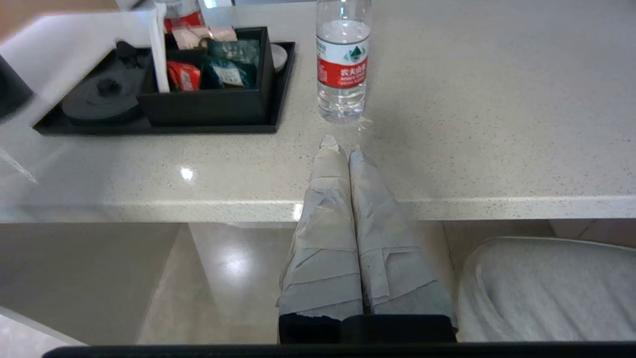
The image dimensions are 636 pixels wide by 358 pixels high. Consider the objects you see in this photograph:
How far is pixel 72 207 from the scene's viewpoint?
1.195ft

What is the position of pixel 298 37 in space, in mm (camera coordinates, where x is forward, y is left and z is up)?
(582, 38, 261)

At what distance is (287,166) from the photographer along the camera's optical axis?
0.373 m

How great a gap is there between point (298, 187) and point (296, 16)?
1.466 ft

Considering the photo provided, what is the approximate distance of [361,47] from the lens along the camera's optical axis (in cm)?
34.9

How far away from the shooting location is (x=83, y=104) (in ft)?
1.462

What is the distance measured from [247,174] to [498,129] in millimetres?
302

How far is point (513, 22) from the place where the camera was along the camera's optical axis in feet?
1.830

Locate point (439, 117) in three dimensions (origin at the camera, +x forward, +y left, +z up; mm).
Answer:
(404, -152, 80)

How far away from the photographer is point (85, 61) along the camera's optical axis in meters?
0.578

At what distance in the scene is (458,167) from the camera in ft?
1.137

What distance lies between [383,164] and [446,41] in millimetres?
308

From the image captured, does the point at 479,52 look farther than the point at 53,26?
No

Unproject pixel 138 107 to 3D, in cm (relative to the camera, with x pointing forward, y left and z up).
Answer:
(43.8, 24.6, 10.1)

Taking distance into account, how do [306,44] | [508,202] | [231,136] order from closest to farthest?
[508,202] → [231,136] → [306,44]

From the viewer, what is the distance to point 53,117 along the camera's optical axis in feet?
1.502

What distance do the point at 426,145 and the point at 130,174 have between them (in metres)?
0.348

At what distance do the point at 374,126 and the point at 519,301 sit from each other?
327 mm

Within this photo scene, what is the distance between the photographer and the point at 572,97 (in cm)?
41.0

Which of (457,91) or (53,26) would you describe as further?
(53,26)

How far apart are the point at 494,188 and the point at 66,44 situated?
31.12 inches

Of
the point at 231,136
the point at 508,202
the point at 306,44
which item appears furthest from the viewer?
the point at 306,44
